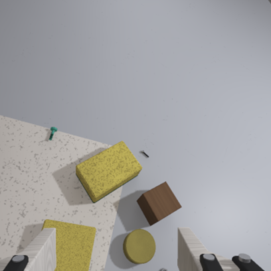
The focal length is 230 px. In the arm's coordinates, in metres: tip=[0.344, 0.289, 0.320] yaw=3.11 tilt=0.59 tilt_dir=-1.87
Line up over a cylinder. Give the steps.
Cylinder: pixel (139, 246)
Going straight down, the gripper lands at: (93, 260)
Error right in the picture ≈ 0.062 m
Error up in the picture ≈ 0.016 m
Picture right, in the arm's axes = (cos(yaw), sin(yaw)) = (cos(3.11), sin(3.11)) = (-1.000, 0.032)
Picture up, in the arm's axes = (-sin(yaw), cos(yaw)) = (-0.032, -1.000)
Move = error right × picture right + error up × picture up = 0.062 × (-1.000, 0.032) + 0.016 × (-0.032, -1.000) = (-0.063, -0.014) m
New position = tip + move = (0.344, 0.289) + (-0.063, -0.014) = (0.281, 0.275) m
Length of the move = √((-0.063)² + (-0.014)²) = 0.065 m
Already lined up (within 0.02 m)? 0.065 ≥ 0.02, so no
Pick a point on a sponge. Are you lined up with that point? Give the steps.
Sponge: pixel (71, 254)
Going straight down, the gripper lands at: (93, 260)
Error right in the picture ≈ -0.030 m
Error up in the picture ≈ 0.006 m
Picture right, in the arm's axes = (cos(yaw), sin(yaw)) = (cos(3.11), sin(3.11)) = (-1.000, 0.032)
Picture up, in the arm's axes = (-sin(yaw), cos(yaw)) = (-0.032, -1.000)
Move = error right × picture right + error up × picture up = -0.030 × (-1.000, 0.032) + 0.006 × (-0.032, -1.000) = (0.030, -0.007) m
New position = tip + move = (0.344, 0.289) + (0.030, -0.007) = (0.374, 0.282) m
Length of the move = √(0.030² + (-0.007)²) = 0.031 m
Lined up (within 0.02 m)? 0.031 ≥ 0.02, so no
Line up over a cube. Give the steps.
Cube: pixel (158, 203)
Going straight down, the gripper lands at: (93, 260)
Error right in the picture ≈ 0.087 m
Error up in the picture ≈ 0.071 m
Picture right, in the arm's axes = (cos(yaw), sin(yaw)) = (cos(3.11), sin(3.11)) = (-1.000, 0.032)
Picture up, in the arm's axes = (-sin(yaw), cos(yaw)) = (-0.032, -1.000)
Move = error right × picture right + error up × picture up = 0.087 × (-1.000, 0.032) + 0.071 × (-0.032, -1.000) = (-0.089, -0.068) m
New position = tip + move = (0.344, 0.289) + (-0.089, -0.068) = (0.255, 0.221) m
Length of the move = √((-0.089)² + (-0.068)²) = 0.112 m
Already lined up (within 0.02 m)? 0.112 ≥ 0.02, so no
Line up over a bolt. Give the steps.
Bolt: pixel (53, 131)
Going straight down, the gripper lands at: (93, 260)
Error right in the picture ≈ -0.083 m
Error up in the picture ≈ 0.197 m
Picture right, in the arm's axes = (cos(yaw), sin(yaw)) = (cos(3.11), sin(3.11)) = (-1.000, 0.032)
Picture up, in the arm's axes = (-sin(yaw), cos(yaw)) = (-0.032, -1.000)
Move = error right × picture right + error up × picture up = -0.083 × (-1.000, 0.032) + 0.197 × (-0.032, -1.000) = (0.077, -0.200) m
New position = tip + move = (0.344, 0.289) + (0.077, -0.200) = (0.421, 0.089) m
Length of the move = √(0.077² + (-0.200)²) = 0.214 m
Already lined up (within 0.02 m)? 0.214 ≥ 0.02, so no
